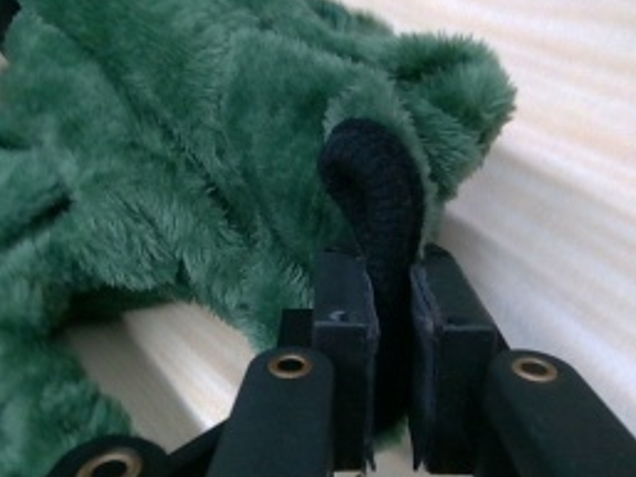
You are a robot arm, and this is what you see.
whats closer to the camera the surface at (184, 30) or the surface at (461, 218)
the surface at (184, 30)
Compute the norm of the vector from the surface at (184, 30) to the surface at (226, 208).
0.04 meters
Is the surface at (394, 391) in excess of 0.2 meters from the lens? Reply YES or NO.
NO
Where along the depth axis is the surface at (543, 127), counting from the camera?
0.16 meters
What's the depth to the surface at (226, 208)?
0.12 meters
